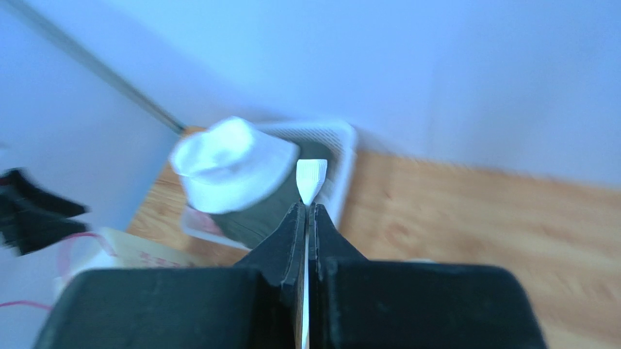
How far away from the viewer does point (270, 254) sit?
Around 8.5 cm.
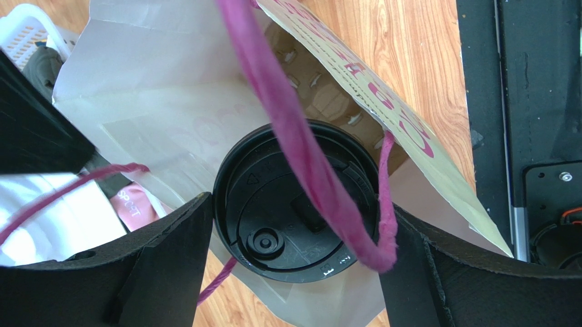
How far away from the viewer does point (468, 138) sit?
Around 34.8 cm.
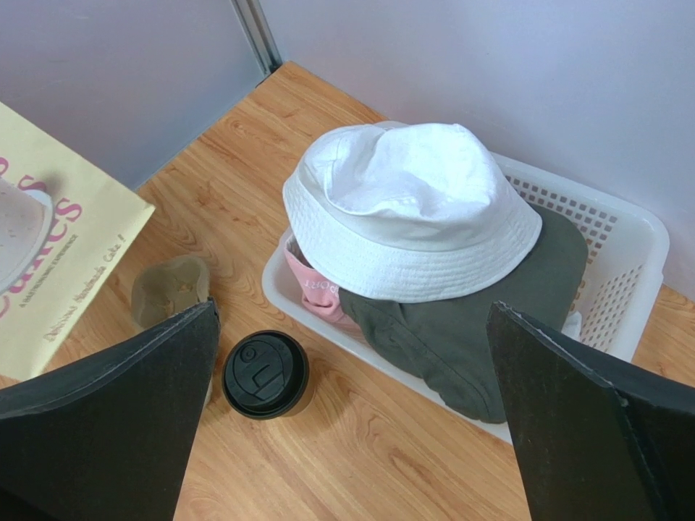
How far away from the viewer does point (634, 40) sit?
Around 34.4 cm.
